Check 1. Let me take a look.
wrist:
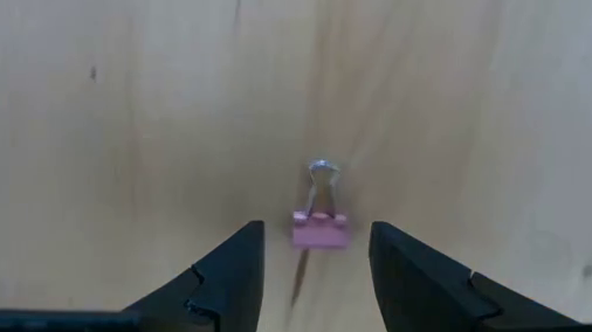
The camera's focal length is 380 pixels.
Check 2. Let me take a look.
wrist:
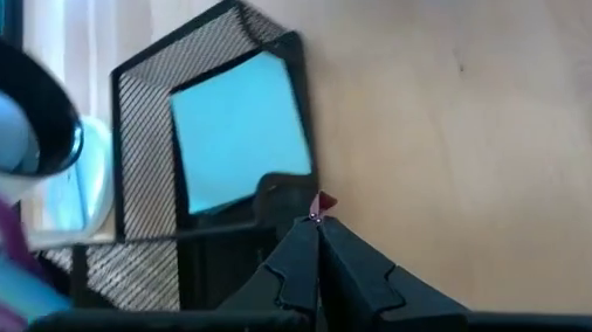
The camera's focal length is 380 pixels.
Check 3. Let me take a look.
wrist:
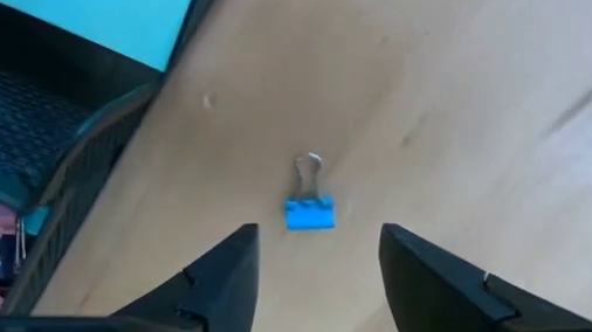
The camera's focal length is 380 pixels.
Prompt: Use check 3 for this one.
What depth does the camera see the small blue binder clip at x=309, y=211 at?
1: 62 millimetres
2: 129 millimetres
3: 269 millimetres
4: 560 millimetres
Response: 2: 129 millimetres

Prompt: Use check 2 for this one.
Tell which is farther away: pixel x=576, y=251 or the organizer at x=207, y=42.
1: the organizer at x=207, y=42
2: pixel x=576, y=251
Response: 1: the organizer at x=207, y=42

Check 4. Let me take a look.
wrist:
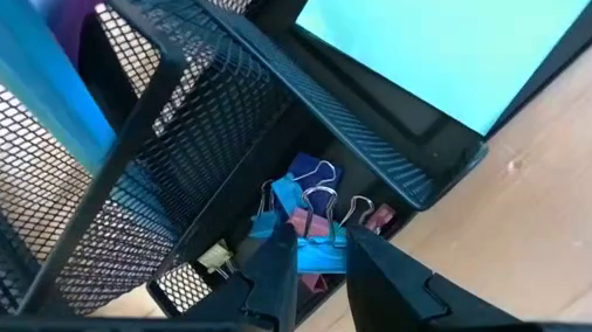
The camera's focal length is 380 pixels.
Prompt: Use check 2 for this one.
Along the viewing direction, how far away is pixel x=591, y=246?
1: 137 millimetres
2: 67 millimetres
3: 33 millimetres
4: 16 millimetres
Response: 1: 137 millimetres

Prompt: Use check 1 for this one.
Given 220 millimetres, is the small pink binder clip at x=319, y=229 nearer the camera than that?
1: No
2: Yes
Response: 2: Yes

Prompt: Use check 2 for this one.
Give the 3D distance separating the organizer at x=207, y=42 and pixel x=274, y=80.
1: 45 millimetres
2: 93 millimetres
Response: 1: 45 millimetres

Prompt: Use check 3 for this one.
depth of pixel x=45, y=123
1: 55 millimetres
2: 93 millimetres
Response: 2: 93 millimetres

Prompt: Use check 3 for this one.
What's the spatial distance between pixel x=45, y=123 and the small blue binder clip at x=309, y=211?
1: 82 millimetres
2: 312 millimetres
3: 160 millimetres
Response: 1: 82 millimetres

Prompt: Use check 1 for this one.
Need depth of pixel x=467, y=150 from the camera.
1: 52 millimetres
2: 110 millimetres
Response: 2: 110 millimetres

